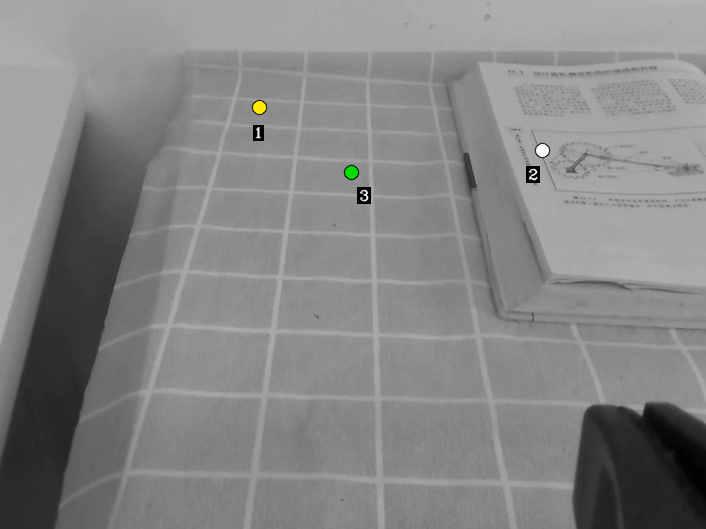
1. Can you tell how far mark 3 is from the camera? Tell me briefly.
Relative to the camera, mark 3 sits at a depth of 18.3 inches.
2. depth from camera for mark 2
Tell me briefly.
The camera sees mark 2 at a depth of 18.1 inches.
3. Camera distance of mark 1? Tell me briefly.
The distance between the lens and mark 1 is 20.9 inches.
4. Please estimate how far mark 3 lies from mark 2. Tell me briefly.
A string stretched from mark 3 to mark 2 would measure 4.8 inches.
